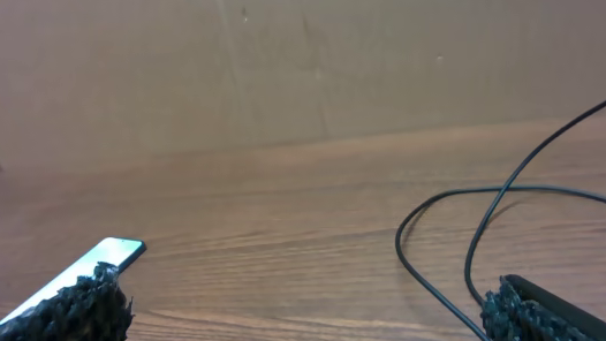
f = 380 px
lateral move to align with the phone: 0.245 metres left.
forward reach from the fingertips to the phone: 0.293 metres.
